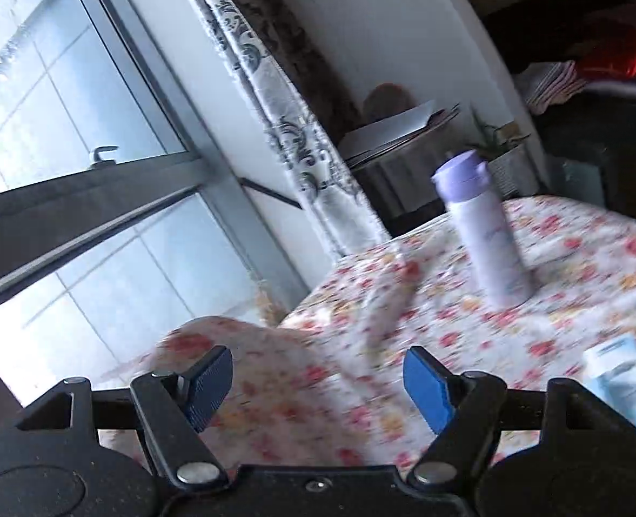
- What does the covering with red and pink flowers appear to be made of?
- It appears to be made of fabric.
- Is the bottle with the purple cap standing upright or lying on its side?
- The bottle is standing upright.
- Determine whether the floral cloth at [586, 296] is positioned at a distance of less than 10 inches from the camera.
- no
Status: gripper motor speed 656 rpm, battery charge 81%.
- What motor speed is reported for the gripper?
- The reported gripper motor speed is 656 rpm.
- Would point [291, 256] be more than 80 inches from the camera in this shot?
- no
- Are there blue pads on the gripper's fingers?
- Yes, the gripper's fingers have blue pads.
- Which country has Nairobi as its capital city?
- Nairobi is the capital city of Kenya.
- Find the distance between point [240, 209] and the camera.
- 49.8 inches
